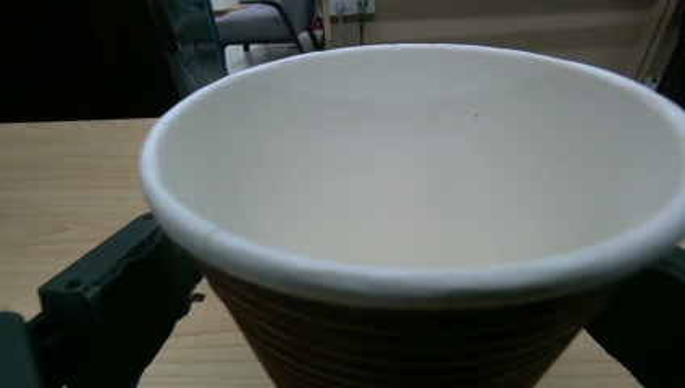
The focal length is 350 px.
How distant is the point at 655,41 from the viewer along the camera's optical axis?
1.249m

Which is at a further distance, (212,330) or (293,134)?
(212,330)

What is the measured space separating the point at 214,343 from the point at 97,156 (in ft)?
0.811

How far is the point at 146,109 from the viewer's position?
52.30 inches

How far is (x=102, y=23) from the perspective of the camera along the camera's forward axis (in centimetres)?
112.8

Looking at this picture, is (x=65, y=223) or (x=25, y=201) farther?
(x=25, y=201)

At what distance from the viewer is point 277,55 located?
10.659ft

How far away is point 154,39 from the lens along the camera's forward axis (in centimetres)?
126.9

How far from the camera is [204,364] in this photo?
140 mm

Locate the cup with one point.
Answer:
(420,243)

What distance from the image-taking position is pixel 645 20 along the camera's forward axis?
124.9 centimetres

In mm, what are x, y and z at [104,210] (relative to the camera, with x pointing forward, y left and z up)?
(236, 161, -12)

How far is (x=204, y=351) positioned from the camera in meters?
0.145

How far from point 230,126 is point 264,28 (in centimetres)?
329.5

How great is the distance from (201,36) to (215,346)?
1.873 metres

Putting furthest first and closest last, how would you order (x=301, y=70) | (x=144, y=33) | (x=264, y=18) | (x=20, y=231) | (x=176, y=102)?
(x=264, y=18), (x=176, y=102), (x=144, y=33), (x=20, y=231), (x=301, y=70)

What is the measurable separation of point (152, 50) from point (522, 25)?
136.6 cm

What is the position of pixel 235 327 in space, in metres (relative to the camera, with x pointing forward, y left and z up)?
(0.154, 0.047, -0.059)
